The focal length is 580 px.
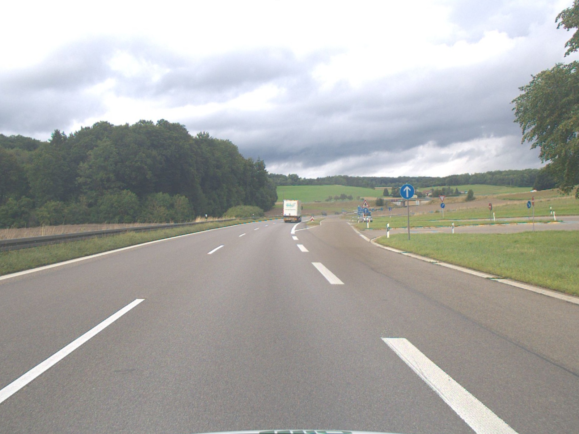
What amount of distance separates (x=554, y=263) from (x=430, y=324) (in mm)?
7965

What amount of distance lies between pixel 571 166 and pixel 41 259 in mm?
20899

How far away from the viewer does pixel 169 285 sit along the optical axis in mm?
12194

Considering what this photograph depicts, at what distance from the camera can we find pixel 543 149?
24897 millimetres

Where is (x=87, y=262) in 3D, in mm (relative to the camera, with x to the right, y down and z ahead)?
(-6099, 1320, 17470)

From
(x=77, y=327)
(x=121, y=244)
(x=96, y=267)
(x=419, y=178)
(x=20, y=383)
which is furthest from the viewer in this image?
(x=419, y=178)

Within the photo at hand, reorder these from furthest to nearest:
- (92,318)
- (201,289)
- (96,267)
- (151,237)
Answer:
(151,237) → (96,267) → (201,289) → (92,318)

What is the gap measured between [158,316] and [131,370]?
302 cm

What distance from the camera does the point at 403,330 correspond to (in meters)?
7.83

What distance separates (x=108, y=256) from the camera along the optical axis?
66.0ft

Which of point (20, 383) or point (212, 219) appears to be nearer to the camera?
point (20, 383)

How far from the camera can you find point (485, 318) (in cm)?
895

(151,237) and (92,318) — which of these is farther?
(151,237)

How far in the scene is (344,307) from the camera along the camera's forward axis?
9.63 m

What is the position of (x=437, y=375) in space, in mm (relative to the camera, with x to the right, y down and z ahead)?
(1443, 1474, 5760)

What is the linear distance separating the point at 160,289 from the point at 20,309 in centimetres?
320

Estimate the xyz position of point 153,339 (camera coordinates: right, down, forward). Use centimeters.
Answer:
(-164, 141, 704)

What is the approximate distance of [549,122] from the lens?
24.5m

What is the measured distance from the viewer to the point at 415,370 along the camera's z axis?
589 cm

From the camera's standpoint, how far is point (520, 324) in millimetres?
8334

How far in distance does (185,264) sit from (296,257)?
5.03m

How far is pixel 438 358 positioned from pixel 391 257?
1504 centimetres

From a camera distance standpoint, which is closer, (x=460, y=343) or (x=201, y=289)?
(x=460, y=343)
